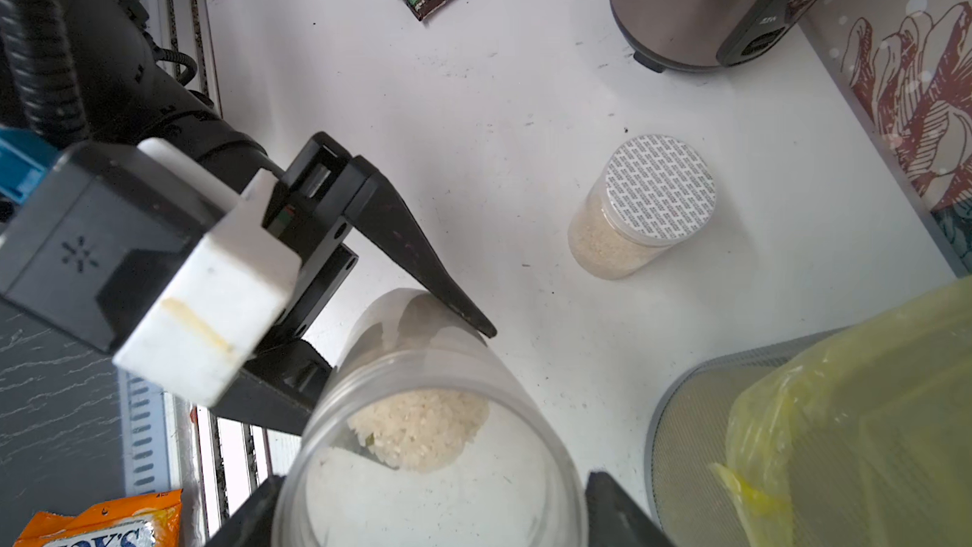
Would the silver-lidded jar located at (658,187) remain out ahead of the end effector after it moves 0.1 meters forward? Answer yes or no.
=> yes
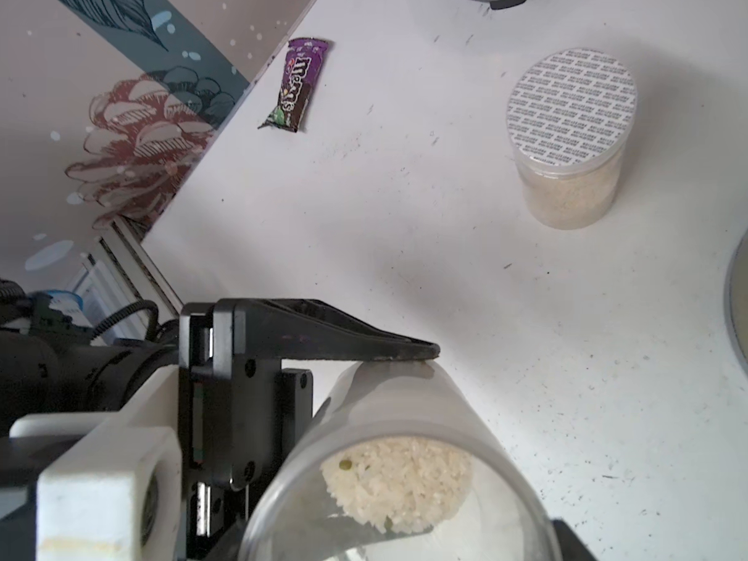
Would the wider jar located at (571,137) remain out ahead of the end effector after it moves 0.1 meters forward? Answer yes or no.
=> yes
